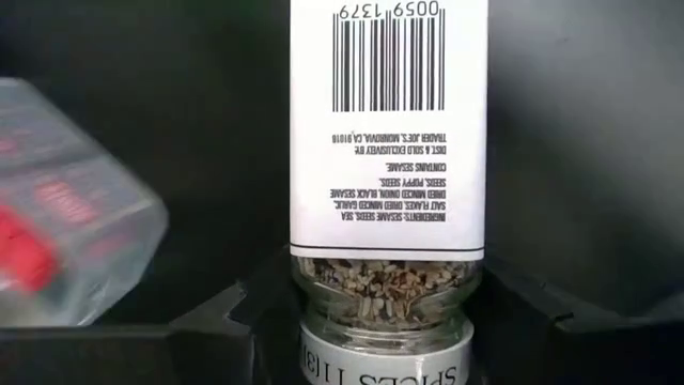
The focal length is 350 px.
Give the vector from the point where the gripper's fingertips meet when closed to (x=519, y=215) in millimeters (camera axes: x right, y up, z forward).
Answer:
(86, 6, 80)

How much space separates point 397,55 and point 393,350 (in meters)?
0.056

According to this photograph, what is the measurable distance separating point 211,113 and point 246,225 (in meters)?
0.081

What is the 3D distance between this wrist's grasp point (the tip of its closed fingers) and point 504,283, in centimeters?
4.3

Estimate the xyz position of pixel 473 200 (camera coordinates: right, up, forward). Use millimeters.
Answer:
(24, -1, 63)

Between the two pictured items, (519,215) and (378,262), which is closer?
(378,262)

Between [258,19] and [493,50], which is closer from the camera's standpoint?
[493,50]

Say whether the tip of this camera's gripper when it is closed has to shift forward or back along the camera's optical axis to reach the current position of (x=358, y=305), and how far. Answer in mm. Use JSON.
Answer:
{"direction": "back", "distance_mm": 43}

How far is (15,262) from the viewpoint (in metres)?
0.211

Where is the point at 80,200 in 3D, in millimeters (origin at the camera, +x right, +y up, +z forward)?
(-187, -5, 240)

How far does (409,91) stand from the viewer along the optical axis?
6.3 cm

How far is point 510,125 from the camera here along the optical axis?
175mm

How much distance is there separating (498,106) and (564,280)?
0.350 feet

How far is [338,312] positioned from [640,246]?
0.618 ft

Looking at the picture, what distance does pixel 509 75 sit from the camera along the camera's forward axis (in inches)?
6.61

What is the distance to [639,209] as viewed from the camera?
17.0 centimetres

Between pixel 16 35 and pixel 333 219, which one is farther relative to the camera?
pixel 16 35

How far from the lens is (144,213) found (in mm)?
270

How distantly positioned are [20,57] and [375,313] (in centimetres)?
34.6

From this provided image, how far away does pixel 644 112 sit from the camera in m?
0.157

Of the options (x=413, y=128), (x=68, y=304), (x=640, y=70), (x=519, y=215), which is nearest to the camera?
(x=413, y=128)

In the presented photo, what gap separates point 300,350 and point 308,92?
0.192 feet

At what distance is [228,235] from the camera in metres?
0.259

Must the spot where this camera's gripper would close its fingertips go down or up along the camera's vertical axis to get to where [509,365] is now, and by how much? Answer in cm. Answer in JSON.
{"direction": "down", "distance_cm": 1.7}

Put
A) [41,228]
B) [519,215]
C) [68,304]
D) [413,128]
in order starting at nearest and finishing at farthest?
[413,128]
[519,215]
[41,228]
[68,304]

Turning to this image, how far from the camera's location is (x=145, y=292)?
1.026ft

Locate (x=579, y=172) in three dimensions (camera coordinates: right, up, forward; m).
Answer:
(0.119, 0.010, 0.173)
